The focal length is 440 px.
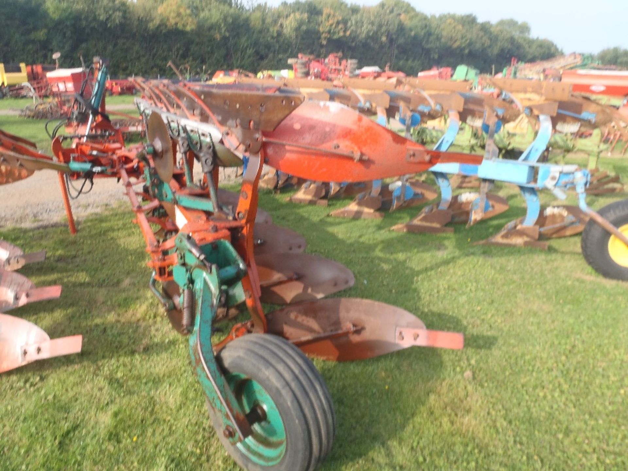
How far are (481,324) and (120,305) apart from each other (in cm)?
283

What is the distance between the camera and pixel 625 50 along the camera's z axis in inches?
3108

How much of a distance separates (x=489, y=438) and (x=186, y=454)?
60.4 inches

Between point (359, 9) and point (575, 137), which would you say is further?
point (359, 9)

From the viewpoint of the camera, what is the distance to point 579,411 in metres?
2.44

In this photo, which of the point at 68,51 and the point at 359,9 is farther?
the point at 359,9

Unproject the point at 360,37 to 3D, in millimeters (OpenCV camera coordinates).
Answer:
(5223, -22352, 49562)

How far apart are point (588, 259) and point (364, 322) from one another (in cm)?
259

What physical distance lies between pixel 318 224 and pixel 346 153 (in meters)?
3.51

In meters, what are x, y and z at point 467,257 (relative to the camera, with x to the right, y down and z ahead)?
(1.56, 0.22, 4.45)

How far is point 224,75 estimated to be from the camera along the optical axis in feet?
49.9

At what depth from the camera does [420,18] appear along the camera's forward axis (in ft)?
202

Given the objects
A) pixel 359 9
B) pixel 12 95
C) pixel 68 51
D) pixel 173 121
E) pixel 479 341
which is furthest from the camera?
pixel 359 9

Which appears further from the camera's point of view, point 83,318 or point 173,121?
point 83,318

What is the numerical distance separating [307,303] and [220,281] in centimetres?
81

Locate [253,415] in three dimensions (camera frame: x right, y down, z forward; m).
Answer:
(-0.27, 0.79, 1.94)

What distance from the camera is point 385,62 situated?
52.4 metres

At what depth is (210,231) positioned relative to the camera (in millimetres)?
2236

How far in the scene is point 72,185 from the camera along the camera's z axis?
15.7 ft

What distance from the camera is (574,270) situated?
13.7ft

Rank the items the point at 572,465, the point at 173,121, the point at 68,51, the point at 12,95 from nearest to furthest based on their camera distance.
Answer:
the point at 572,465 < the point at 173,121 < the point at 12,95 < the point at 68,51

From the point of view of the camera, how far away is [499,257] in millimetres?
4438

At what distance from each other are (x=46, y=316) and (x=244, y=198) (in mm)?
2202
